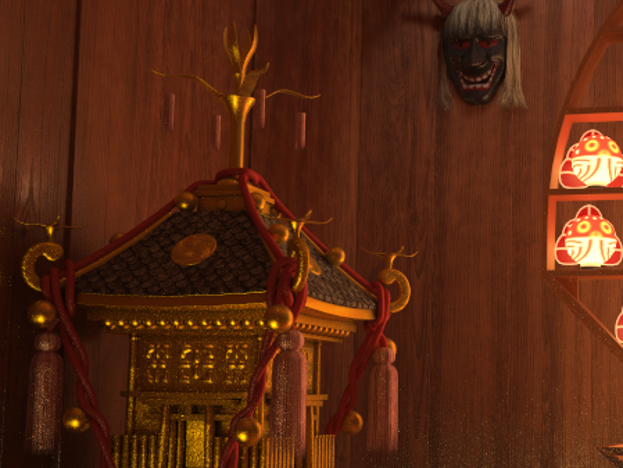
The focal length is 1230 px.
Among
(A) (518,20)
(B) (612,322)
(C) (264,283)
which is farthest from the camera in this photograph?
(A) (518,20)

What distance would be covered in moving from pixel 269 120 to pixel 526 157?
915 millimetres

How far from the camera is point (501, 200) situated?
396 cm

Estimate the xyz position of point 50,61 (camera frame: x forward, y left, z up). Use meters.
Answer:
(2.61, 0.51, 0.34)

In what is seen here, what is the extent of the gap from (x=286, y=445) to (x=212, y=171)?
1162 mm

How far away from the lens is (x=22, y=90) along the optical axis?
99.3 inches

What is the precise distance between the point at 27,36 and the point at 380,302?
885 mm

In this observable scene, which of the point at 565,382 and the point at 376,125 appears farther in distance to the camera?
the point at 376,125

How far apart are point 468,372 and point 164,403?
1.68m

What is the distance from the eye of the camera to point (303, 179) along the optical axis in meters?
3.75

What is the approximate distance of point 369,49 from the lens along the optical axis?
4219 millimetres

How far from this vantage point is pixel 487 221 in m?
3.97

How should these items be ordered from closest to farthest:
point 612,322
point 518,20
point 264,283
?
point 264,283
point 612,322
point 518,20

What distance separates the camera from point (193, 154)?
3133 millimetres

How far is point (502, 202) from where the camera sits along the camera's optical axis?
3.96 meters

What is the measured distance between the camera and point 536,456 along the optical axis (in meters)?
3.80

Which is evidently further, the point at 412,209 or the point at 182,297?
the point at 412,209

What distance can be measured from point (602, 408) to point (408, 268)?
794 millimetres

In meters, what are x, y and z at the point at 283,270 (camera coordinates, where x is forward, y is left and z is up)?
(2.28, 0.05, -0.07)

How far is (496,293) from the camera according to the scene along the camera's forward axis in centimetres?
393

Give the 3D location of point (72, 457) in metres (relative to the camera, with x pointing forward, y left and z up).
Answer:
(2.61, 0.48, -0.46)

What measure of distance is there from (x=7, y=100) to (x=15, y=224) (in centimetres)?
23
